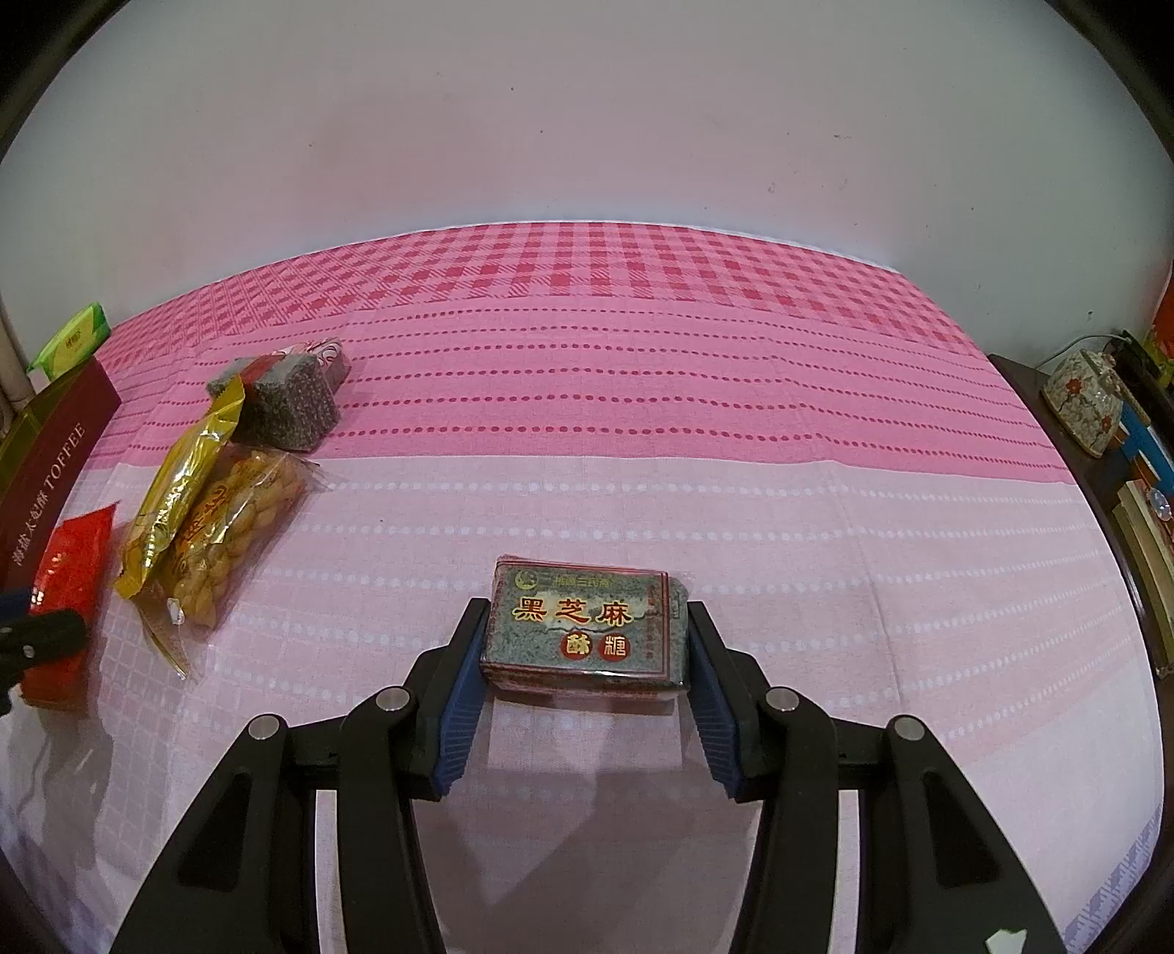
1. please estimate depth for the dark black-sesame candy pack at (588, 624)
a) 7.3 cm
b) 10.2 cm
b)
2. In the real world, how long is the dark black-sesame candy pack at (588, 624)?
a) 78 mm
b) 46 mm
b)
